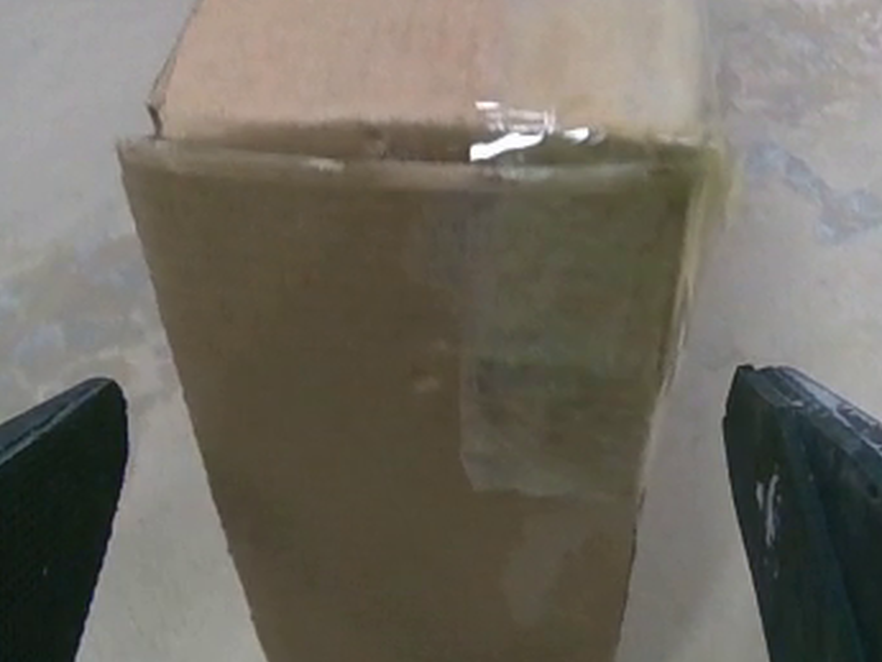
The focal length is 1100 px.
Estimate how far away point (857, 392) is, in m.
0.31
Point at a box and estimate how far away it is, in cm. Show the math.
Location: (425, 164)
Opposite edges: (129, 190), (717, 190)
Apparent size = 717 - 129 = 588 px
Physical size ≈ 6.3 cm
Depth = focal length · physical size / apparent size = 1100 · 6.3 / 588 = 11.8 cm
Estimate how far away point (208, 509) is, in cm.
28.7
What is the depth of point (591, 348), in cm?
12.9
